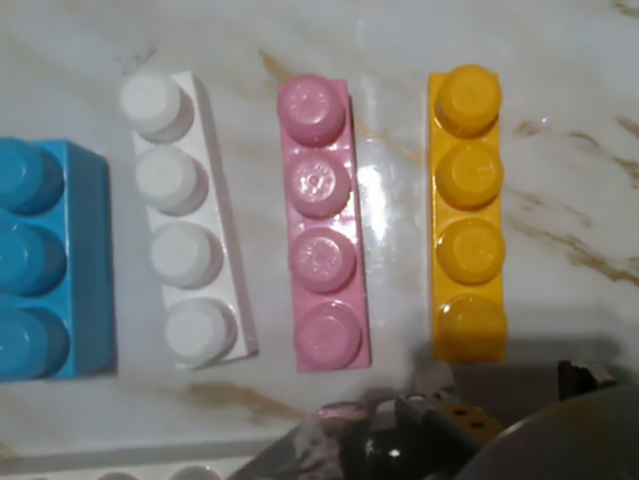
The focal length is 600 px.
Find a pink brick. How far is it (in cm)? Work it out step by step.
Pixel: (314, 102)
Endpoints: (312, 74), (334, 370)
Apparent size = sqrt((334 - 312)**2 + (370 - 74)**2) = 297 px
True size ~ 12.0 cm
Depth = focal length * true size / apparent size = 600 * 12.0 / 297 = 24.2 cm
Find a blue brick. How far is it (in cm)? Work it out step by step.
Pixel: (41, 251)
Endpoints: (39, 142), (45, 377)
Apparent size = sqrt((45 - 39)**2 + (377 - 142)**2) = 235 px
True size ~ 9.0 cm
Depth = focal length * true size / apparent size = 600 * 9.0 / 235 = 23.0 cm
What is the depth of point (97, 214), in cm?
26.6
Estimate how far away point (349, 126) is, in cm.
26.8
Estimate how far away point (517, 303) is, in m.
0.28
